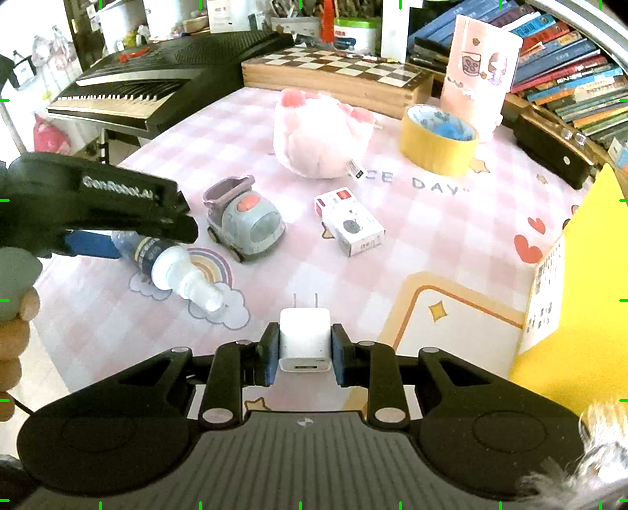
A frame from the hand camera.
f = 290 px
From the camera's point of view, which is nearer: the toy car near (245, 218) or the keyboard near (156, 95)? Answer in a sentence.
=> Of the toy car near (245, 218) and the keyboard near (156, 95), the camera is closer to the toy car.
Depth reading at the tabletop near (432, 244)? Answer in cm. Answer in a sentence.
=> The tabletop near (432, 244) has a depth from the camera of 21.4 cm.
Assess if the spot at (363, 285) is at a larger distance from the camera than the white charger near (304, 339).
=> Yes.
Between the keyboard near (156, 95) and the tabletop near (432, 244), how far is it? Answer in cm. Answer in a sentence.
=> The Euclidean distance from the tabletop near (432, 244) to the keyboard near (156, 95) measures 49.6 cm.
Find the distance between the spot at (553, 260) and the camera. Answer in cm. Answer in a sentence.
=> Relative to the camera, the spot at (553, 260) sits at a depth of 15.8 cm.
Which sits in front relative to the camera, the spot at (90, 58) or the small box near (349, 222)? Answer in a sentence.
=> Looking at the spot at (90, 58) and the small box near (349, 222), what sits nearer the lens is the small box near (349, 222).
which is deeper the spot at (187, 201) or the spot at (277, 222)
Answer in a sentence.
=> Of the spot at (187, 201) and the spot at (277, 222), the more distant from the viewpoint is the spot at (187, 201).
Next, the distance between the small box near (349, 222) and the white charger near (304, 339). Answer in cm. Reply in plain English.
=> Straight-line distance, the small box near (349, 222) to the white charger near (304, 339): 10.7 cm.
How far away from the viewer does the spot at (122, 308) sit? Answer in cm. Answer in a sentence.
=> From where the picture was taken, the spot at (122, 308) is about 18.8 cm away.
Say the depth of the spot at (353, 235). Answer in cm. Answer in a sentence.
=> In camera coordinates, the spot at (353, 235) has a depth of 20.1 cm.
